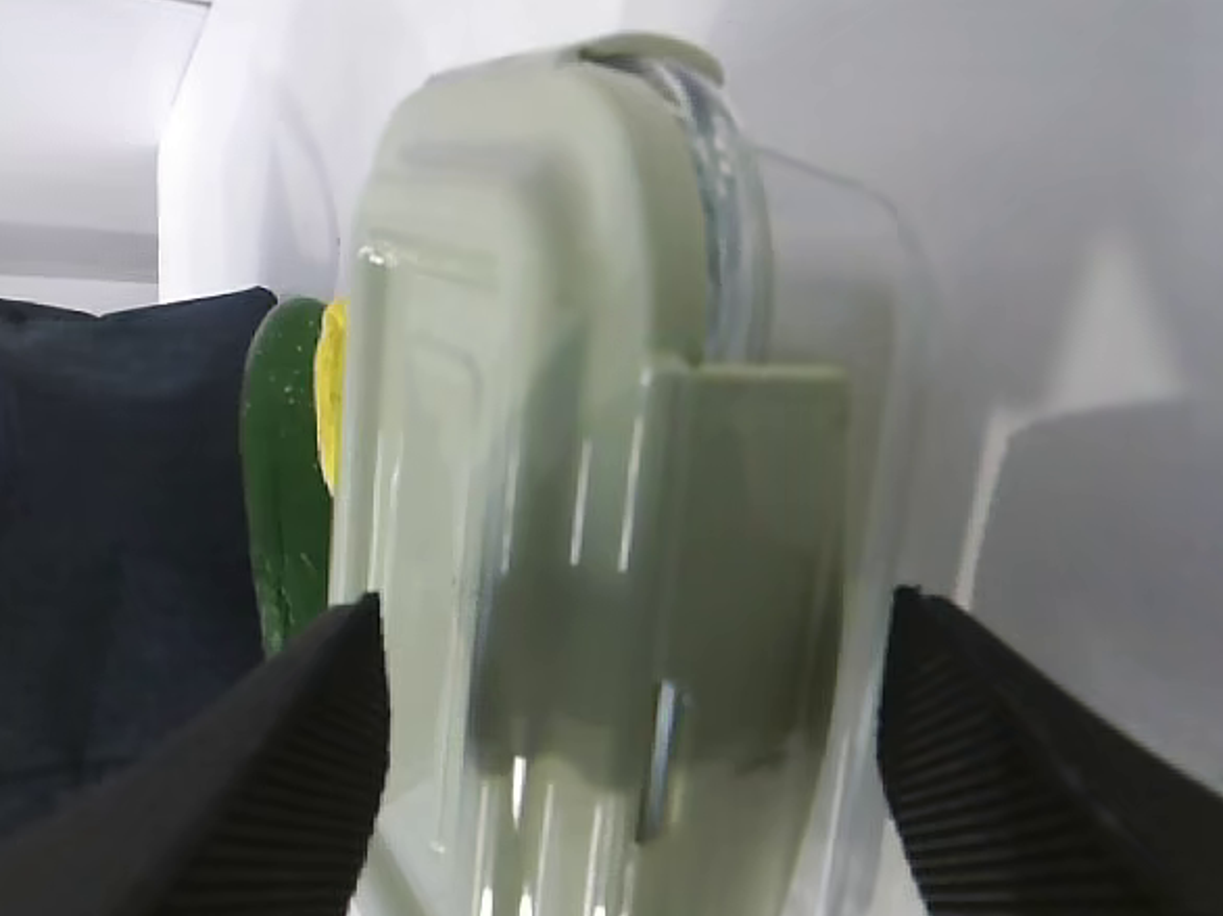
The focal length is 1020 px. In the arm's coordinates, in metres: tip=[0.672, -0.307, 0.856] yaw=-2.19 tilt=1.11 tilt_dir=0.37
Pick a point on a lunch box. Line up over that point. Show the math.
Lunch box: pixel (591, 566)
Going straight down, the gripper lands at: (629, 661)
Gap right in the image ≈ 0.009 m, after correcting for the viewing angle (in raw pixels, the point is left of the landing spot)
Gap up in the image ≈ 0.011 m
Image right, in the arm's axes = (cos(yaw), sin(yaw)) = (cos(-2.19), sin(-2.19)) = (-0.580, -0.814)
Image up, in the arm's axes = (-sin(yaw), cos(yaw)) = (0.814, -0.580)
Move = gap right · image right + gap up · image up = 0.009 · (-0.580, -0.814) + 0.011 · (0.814, -0.580) = (0.004, -0.014) m
Target = tip + move = (0.672, -0.307) + (0.004, -0.014) = (0.676, -0.321) m
Distance to move = √(0.004² + (-0.014)²) = 0.015 m
Already lined up (within 0.02 m)? 0.015 < 0.02, so yes
